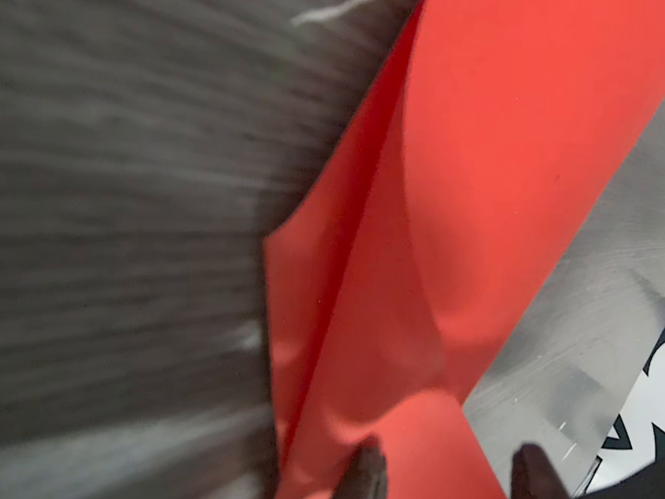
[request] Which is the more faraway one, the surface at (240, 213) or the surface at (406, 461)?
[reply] That's the surface at (406, 461).
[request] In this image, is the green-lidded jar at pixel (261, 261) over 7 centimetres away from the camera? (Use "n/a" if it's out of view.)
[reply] n/a
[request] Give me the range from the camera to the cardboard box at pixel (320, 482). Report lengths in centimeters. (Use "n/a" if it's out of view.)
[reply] n/a
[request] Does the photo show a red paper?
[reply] Yep
